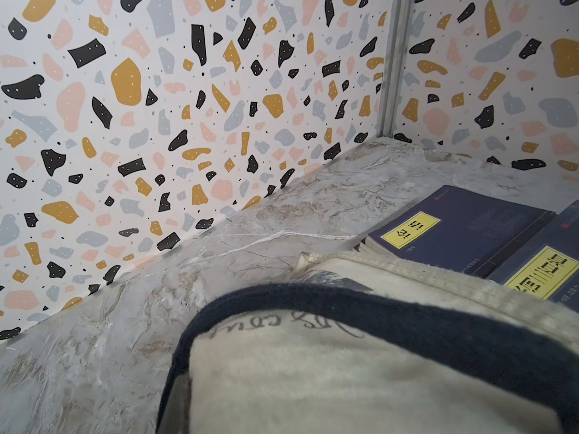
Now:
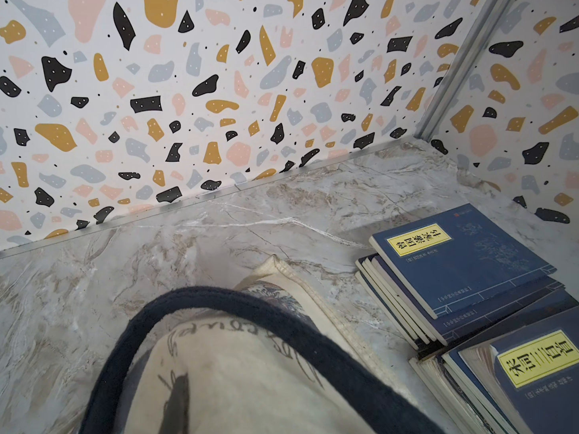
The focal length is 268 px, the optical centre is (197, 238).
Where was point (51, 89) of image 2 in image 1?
[51, 174]
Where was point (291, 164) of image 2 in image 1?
[273, 187]
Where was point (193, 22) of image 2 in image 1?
[156, 95]
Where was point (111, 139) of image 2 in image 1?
[107, 203]
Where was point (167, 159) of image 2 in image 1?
[160, 209]
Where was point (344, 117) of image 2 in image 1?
[306, 136]
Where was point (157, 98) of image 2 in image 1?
[139, 160]
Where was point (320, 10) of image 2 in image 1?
[256, 61]
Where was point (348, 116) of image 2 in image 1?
[309, 134]
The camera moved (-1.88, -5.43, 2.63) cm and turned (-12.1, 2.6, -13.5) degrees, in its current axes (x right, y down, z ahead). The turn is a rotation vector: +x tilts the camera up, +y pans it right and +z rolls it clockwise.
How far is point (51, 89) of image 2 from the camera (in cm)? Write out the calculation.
In image 1: (51, 174)
Lens distortion: small, but non-square pixels can throw off triangulation
Depth: about 40.2 cm
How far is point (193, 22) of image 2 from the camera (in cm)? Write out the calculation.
In image 1: (156, 95)
Lens distortion: small, but non-square pixels can throw off triangulation
Depth: about 40.0 cm
